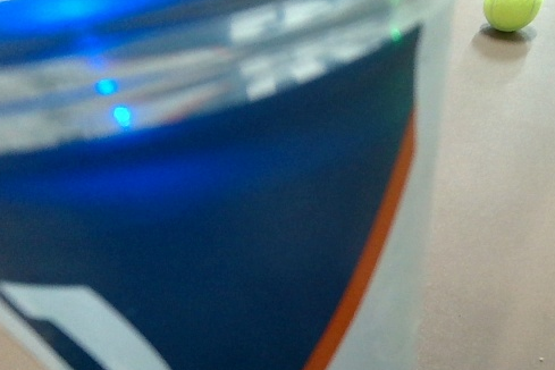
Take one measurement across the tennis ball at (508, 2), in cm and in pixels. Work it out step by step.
Actual size ≈ 6.5 cm
Edge pixels: (484, 2), (541, 2)
Size in the image = 541 − 484 = 57 px
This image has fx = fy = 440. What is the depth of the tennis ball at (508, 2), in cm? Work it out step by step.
Depth = focal length × actual size / size in the image = 440 × 6.5 / 57 = 50.2 cm
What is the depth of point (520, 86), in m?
0.446
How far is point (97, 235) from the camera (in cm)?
4.7
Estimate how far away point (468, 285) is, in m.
0.273
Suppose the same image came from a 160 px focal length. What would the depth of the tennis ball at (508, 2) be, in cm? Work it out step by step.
Depth = focal length × actual size / size in the image = 160 × 6.5 / 57 = 18.2 cm
